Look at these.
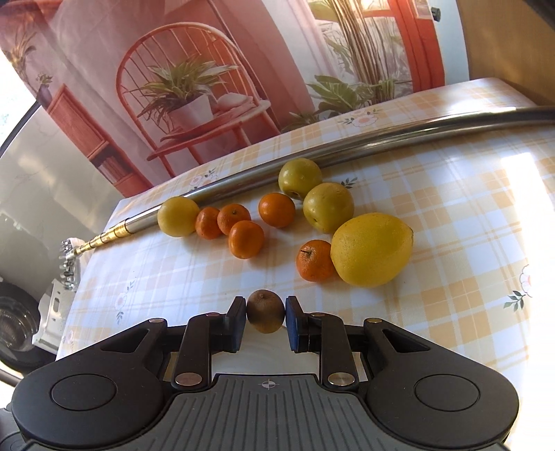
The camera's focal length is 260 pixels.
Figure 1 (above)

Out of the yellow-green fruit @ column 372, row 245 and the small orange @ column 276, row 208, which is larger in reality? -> yellow-green fruit
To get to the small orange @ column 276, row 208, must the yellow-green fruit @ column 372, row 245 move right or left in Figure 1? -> left
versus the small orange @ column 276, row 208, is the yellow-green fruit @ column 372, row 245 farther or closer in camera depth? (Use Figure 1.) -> closer
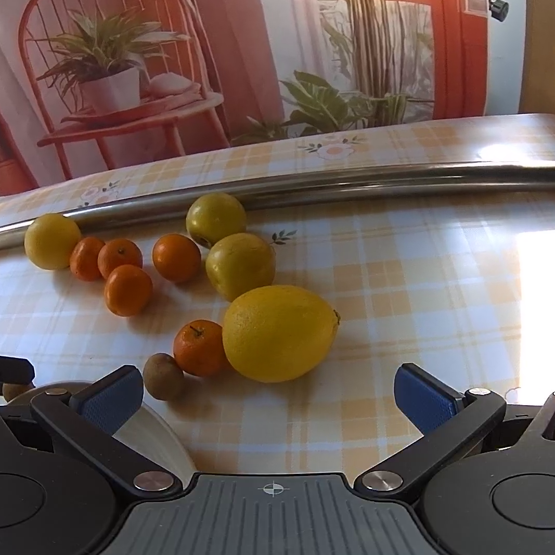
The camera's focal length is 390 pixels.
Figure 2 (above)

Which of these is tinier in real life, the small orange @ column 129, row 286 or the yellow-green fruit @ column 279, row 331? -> small orange
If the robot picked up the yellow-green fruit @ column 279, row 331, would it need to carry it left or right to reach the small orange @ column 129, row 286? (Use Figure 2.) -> left
